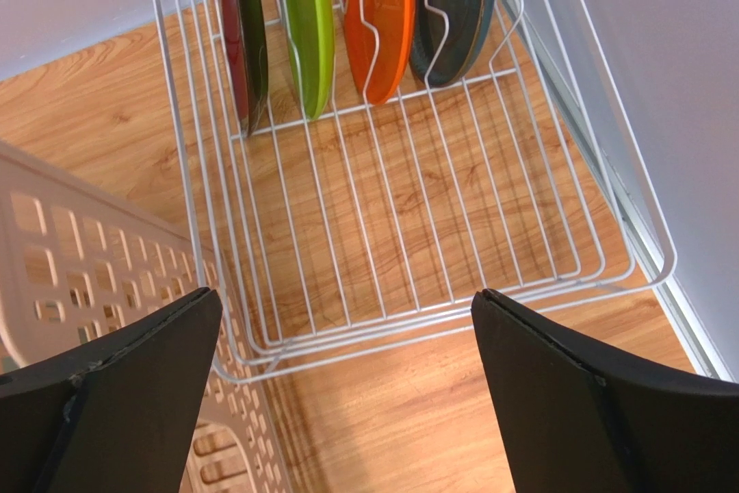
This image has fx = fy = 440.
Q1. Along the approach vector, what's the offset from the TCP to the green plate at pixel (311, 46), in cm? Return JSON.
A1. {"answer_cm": 23.6}

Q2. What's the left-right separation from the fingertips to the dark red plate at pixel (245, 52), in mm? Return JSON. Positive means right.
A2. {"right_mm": -69}

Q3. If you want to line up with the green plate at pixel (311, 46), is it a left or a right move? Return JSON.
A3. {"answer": "left"}

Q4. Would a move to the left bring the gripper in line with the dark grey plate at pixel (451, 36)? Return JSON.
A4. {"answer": false}

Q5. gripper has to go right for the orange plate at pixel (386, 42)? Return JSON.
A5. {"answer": true}

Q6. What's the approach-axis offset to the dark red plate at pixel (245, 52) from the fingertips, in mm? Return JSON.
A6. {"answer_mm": 222}

